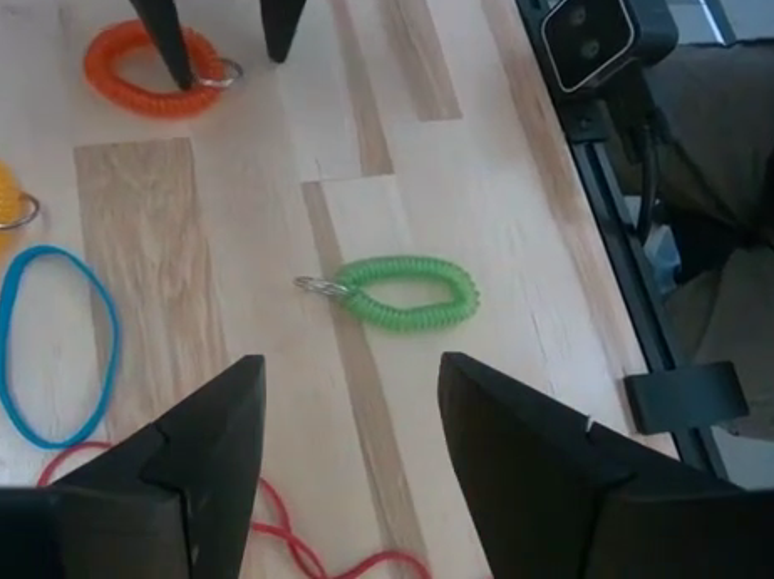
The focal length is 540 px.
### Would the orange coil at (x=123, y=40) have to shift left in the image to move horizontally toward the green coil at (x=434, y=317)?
No.

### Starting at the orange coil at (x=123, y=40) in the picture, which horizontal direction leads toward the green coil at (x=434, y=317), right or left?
Right.

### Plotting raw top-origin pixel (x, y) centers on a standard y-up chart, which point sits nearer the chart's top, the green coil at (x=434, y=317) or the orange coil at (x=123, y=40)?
The green coil.

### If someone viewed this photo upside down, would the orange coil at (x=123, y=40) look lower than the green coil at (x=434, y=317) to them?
Yes.

